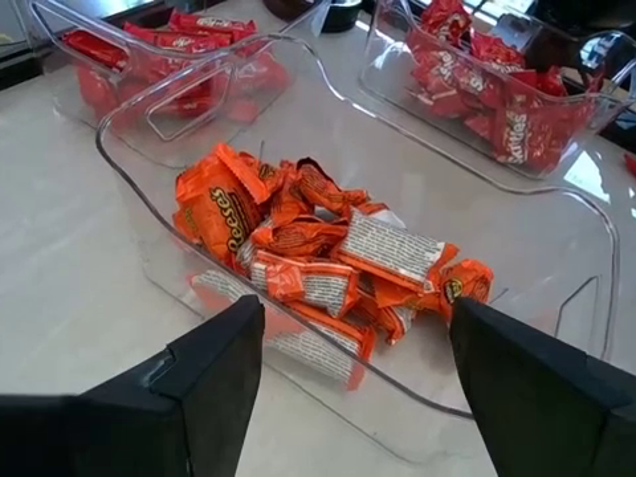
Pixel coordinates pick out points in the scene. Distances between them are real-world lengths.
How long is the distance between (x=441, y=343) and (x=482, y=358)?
224 mm

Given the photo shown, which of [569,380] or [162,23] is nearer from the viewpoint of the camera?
[569,380]

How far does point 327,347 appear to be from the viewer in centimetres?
23.9

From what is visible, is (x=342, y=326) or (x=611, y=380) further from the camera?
(x=342, y=326)

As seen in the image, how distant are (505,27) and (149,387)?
653 millimetres

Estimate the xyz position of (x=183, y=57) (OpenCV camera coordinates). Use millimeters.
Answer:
(-80, -108, 254)

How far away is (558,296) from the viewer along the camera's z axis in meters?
0.354

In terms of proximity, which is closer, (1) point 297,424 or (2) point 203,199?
(1) point 297,424

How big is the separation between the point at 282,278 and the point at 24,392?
15.0 centimetres

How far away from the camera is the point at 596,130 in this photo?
42.0 centimetres

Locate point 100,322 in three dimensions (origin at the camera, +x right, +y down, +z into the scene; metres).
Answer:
(-0.131, 0.050, 0.252)

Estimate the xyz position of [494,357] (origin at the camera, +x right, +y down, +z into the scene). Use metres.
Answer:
(0.034, 0.023, 0.083)

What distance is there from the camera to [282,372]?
259mm

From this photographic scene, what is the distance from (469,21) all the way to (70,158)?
0.449 meters

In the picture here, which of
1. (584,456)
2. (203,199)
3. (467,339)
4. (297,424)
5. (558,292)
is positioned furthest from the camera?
(558,292)

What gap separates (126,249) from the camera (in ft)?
0.936

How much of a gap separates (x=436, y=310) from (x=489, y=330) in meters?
0.216

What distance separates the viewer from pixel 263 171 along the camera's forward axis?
32.6 cm

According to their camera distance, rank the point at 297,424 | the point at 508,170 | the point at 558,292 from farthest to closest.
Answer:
the point at 508,170
the point at 558,292
the point at 297,424

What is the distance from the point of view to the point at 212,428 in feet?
0.230

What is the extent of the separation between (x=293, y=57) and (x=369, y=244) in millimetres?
223

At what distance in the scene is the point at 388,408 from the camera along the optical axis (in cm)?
25.8

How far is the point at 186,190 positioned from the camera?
0.262 metres
